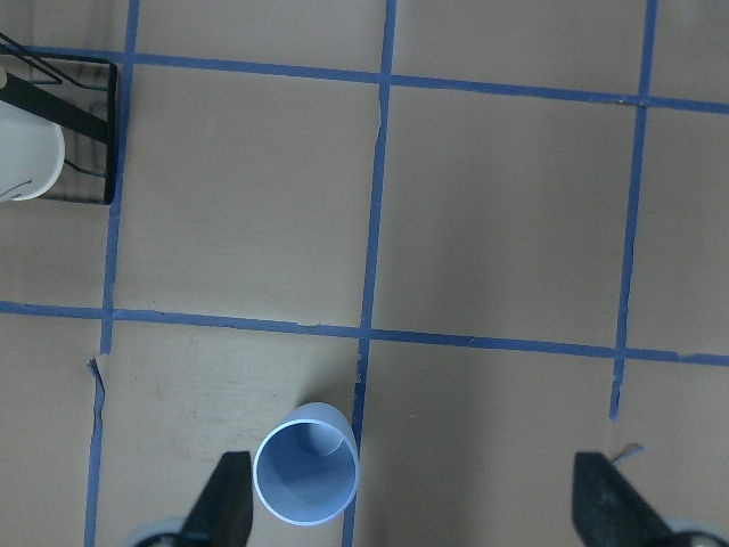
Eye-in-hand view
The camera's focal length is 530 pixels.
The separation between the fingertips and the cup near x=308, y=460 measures 13.8 in.
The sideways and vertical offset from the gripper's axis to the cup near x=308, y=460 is 2.7 in left and 5.8 in down.
